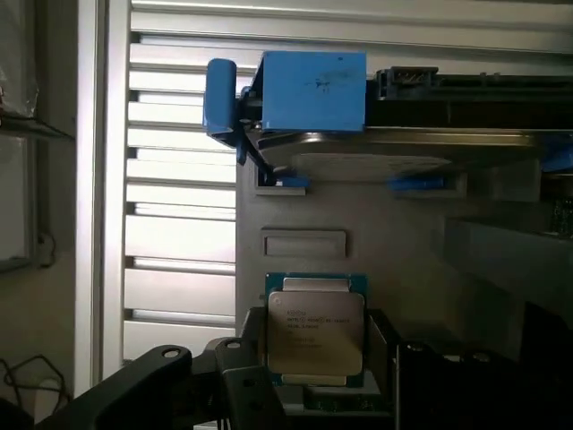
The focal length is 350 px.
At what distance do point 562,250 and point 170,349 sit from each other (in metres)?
0.137

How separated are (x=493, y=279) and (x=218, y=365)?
0.482 feet

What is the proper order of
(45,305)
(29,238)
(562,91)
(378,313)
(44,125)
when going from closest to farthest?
(562,91) → (378,313) → (44,125) → (29,238) → (45,305)

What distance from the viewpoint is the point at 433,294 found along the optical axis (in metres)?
0.244

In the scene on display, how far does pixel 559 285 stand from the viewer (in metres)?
0.125

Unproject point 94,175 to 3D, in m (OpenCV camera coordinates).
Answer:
(-0.137, -0.032, 0.251)

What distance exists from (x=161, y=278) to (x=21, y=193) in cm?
99.2

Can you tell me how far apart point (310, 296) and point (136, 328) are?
0.177m

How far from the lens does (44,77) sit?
1.038 meters

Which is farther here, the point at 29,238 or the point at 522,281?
the point at 29,238

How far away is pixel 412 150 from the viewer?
10.9 cm

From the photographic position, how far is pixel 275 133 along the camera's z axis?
0.099 meters

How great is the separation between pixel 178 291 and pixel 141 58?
0.549 ft

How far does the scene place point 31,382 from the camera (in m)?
1.147

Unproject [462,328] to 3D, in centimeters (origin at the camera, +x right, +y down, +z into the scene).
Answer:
(12.4, 7.7, 24.5)

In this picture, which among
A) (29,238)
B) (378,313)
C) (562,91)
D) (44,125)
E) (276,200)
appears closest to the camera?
(562,91)

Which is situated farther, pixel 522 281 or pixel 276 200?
pixel 276 200

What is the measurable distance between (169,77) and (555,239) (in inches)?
9.49

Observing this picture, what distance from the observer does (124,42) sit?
243 mm

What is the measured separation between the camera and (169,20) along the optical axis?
24.3 cm

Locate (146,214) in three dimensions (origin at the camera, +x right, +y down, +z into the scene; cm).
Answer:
(-10.2, -0.3, 25.7)

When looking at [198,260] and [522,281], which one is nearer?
[522,281]

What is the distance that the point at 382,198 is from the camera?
24.1cm
